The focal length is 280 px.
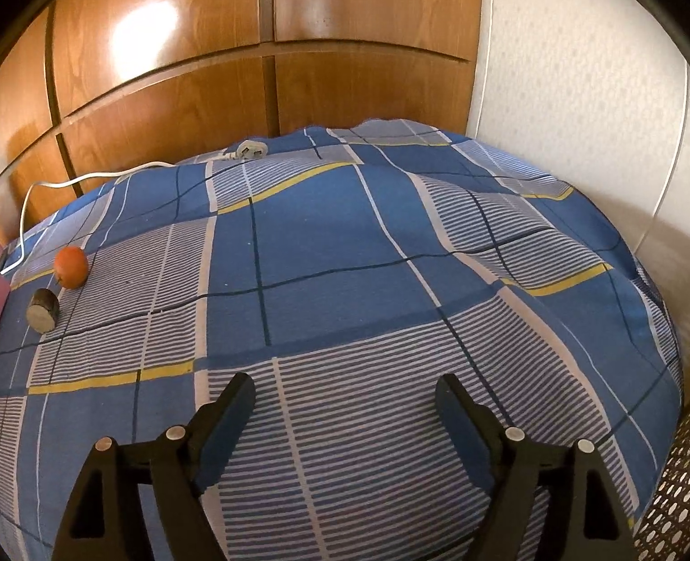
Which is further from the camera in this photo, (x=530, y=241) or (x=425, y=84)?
(x=425, y=84)

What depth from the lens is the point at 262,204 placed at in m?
0.219

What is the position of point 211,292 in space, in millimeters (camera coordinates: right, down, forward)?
(-79, 6, 151)

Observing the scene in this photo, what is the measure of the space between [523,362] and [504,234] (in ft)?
0.345

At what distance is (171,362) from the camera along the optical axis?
0.116 meters

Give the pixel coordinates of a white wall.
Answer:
[576, 98]

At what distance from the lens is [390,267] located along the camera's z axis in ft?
0.556

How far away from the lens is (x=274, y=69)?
0.316 meters

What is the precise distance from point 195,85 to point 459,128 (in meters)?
0.479

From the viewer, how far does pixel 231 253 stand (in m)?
0.178

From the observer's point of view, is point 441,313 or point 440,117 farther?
point 440,117

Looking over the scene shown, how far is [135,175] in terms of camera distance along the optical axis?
0.267 metres

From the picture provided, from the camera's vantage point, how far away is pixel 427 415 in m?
0.102

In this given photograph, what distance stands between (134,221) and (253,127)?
24.4cm

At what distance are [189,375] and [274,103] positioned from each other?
402 mm

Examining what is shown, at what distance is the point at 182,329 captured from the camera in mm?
132

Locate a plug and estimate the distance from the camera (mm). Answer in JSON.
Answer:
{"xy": [249, 151], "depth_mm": 283}

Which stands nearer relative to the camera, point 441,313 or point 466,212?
point 441,313

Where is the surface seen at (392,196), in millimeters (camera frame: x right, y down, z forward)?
(36, -64, 201)
